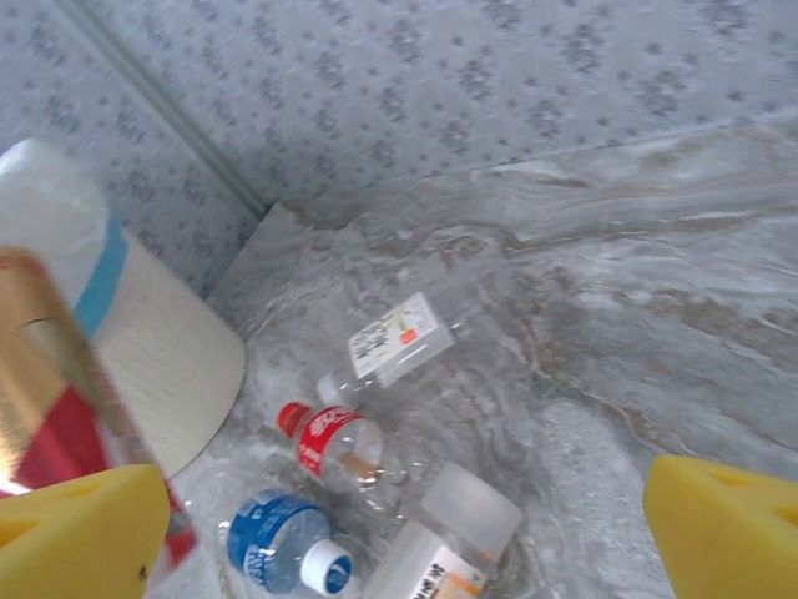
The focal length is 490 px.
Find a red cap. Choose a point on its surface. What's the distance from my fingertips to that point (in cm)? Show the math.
Where the fingertips would meet: at (406, 484), depth ≈ 9.3 cm
Red cap: at (289, 417), depth ≈ 42.1 cm
Ahead = object depth − fingertip depth = 42.1 − 9.3 = 32.8 cm
Right of the fingertips ≈ -9.7 cm
Down from the fingertips ≈ 6.6 cm
Straight-line distance = √(ahead² + right² + down²) = √(32.8² + (-9.7)² + 6.6²) = 34.8 cm
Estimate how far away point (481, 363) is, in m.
0.41
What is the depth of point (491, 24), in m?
0.47
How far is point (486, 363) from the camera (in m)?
0.41
